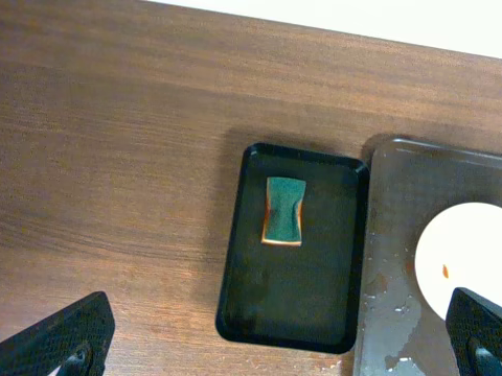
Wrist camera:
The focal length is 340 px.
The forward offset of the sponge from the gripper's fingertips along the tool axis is 13.5 inches.
